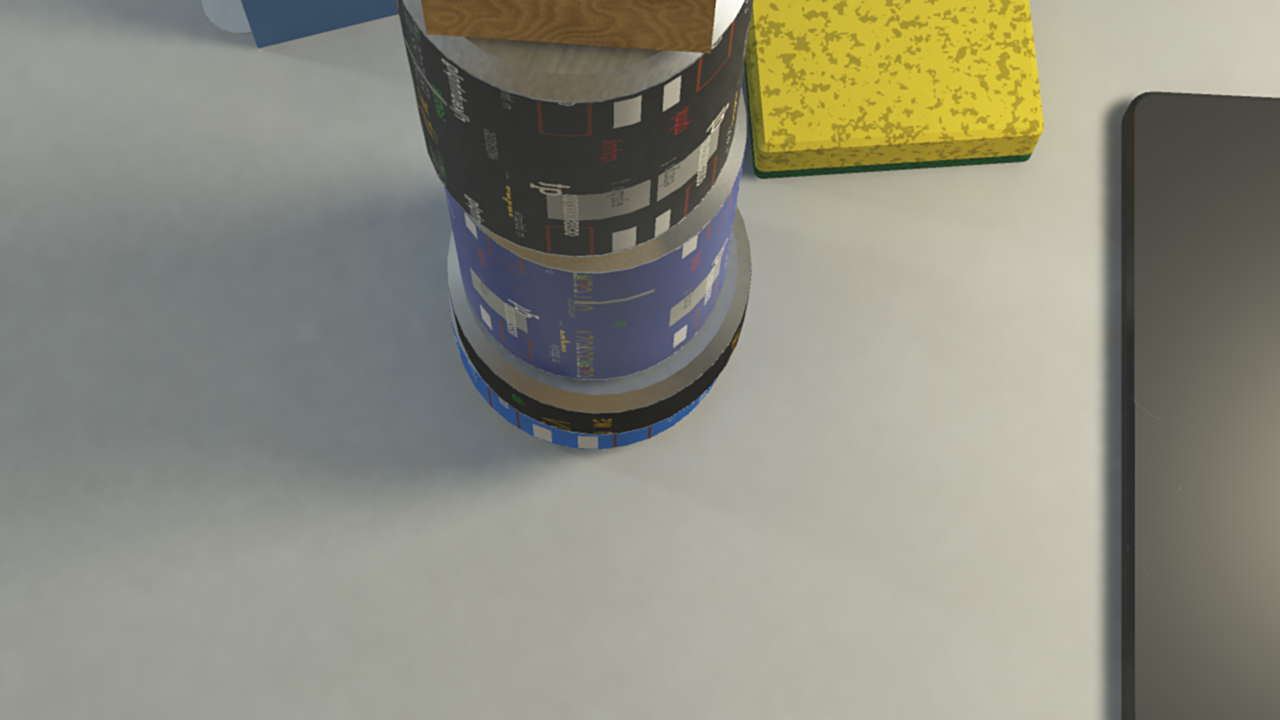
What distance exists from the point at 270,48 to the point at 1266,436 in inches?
12.88

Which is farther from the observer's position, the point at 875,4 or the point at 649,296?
the point at 875,4

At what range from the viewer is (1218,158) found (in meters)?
0.782

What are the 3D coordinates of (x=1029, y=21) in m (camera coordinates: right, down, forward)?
(0.118, -0.103, 0.777)

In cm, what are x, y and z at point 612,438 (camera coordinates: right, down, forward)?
(-0.8, 2.3, 75.1)

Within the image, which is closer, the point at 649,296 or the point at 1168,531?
the point at 649,296

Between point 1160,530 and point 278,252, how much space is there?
27.8 cm

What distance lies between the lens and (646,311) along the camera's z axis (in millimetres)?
640

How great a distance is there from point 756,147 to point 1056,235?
9.7 cm

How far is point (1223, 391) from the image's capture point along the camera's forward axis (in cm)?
76.3

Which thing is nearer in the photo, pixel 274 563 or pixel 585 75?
pixel 585 75

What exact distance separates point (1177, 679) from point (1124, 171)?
157 mm

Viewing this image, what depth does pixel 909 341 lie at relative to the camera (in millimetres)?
778

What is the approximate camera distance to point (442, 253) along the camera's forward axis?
78.3cm

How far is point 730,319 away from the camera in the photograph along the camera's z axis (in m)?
0.708

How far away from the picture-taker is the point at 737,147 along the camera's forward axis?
60.5cm

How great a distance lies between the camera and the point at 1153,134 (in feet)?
2.570

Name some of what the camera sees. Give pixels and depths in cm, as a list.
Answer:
- sponge (890,85): 77.0 cm
